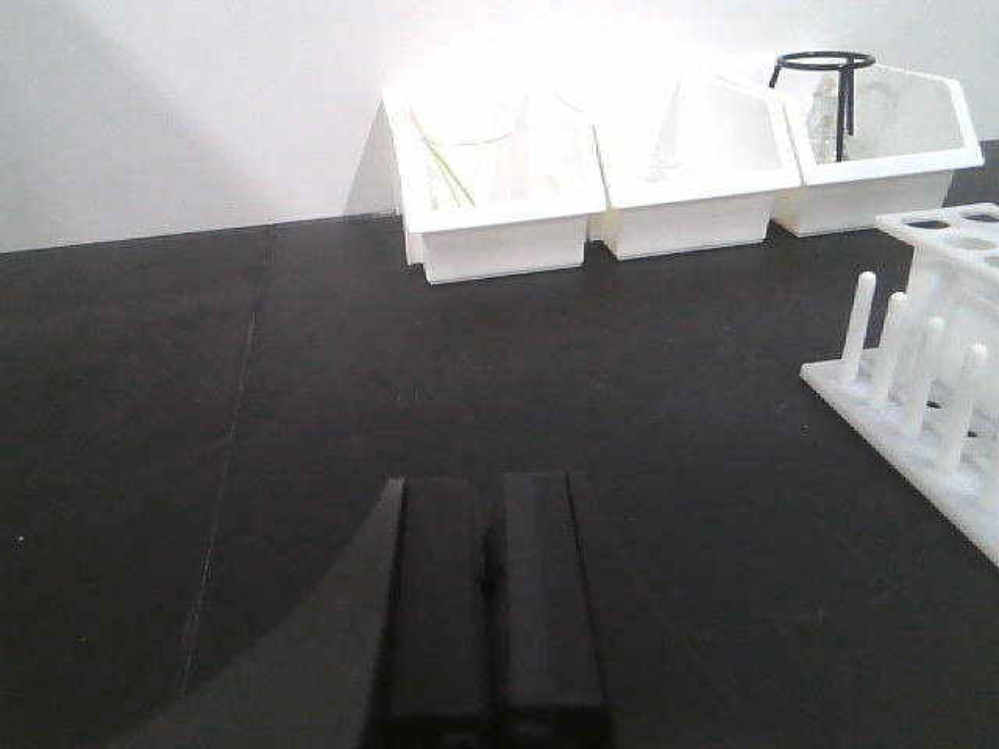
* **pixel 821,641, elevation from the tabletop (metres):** 0.000
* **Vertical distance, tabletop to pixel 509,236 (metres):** 0.037
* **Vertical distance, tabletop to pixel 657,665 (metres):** 0.189
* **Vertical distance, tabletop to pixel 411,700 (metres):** 0.188
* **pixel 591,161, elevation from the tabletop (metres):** 0.086
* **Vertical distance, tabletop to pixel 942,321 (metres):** 0.068
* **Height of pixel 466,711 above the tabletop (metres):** 0.188
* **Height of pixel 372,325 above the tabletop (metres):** 0.000
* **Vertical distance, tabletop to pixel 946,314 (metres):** 0.067
